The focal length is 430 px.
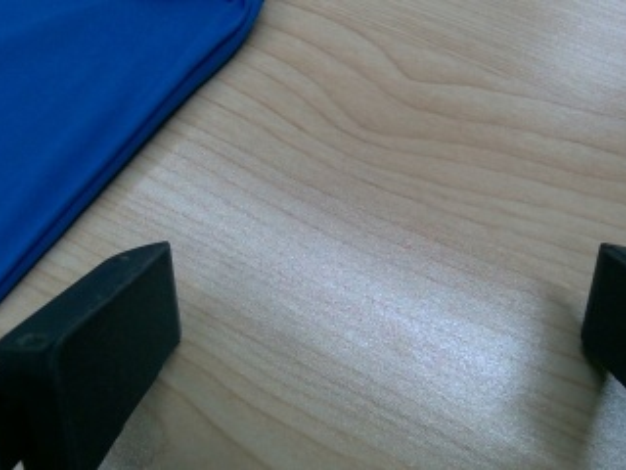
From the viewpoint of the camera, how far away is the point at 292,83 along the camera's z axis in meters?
0.134

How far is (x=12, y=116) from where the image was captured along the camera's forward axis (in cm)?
13.2

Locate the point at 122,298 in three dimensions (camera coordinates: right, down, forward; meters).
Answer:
(-0.030, 0.010, 0.070)

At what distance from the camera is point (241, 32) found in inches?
5.49

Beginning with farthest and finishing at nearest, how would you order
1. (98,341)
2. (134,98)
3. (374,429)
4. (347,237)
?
(134,98)
(347,237)
(374,429)
(98,341)

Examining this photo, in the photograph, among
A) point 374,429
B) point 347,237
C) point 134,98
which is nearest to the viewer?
point 374,429

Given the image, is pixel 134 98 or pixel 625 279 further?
pixel 134 98

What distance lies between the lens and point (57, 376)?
5.7cm

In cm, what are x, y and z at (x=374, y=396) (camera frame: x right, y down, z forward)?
(1.4, 3.5, 9.2)

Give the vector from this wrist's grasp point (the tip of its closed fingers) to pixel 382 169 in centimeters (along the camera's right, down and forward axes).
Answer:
(0.3, -2.5, 0.6)

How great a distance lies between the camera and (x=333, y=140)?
0.123 m

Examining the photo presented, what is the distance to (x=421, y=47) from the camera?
138mm

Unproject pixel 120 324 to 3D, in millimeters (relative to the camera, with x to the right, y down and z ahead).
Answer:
(-30, 14, 69)

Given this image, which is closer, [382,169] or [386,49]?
[382,169]

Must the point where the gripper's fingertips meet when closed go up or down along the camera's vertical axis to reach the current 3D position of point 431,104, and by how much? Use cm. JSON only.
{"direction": "up", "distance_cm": 4.6}

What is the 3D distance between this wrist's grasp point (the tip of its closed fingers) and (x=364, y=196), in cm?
1.7

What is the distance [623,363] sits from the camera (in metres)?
0.072

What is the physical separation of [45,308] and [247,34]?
110 millimetres

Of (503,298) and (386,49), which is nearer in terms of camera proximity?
(503,298)

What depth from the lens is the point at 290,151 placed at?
0.122m

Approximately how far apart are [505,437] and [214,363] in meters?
0.065

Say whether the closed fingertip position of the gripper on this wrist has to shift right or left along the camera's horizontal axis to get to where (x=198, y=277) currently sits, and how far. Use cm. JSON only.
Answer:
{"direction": "left", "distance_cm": 4.4}

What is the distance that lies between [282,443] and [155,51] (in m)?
0.121

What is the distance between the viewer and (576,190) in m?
0.111

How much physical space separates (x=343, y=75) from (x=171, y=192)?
6.4 cm

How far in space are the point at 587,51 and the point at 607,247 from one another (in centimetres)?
9.3

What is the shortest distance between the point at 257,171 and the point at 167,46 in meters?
0.056
